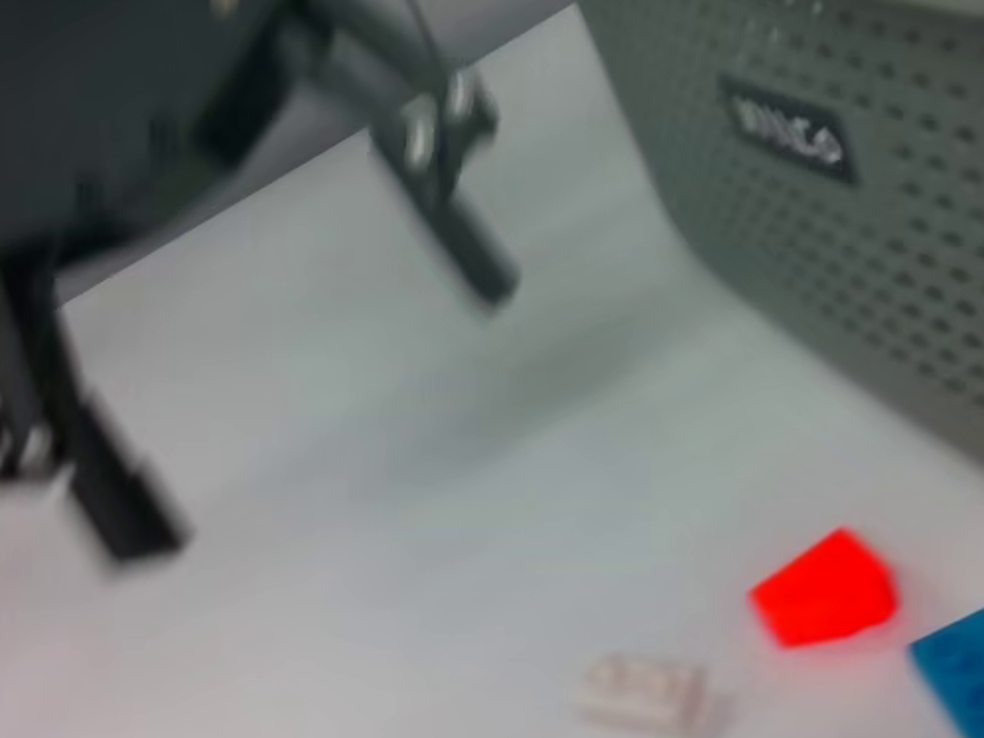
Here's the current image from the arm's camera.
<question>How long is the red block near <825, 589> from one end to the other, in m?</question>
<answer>0.034 meters</answer>
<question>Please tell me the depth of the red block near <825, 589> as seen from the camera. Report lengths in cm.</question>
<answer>30.3 centimeters</answer>
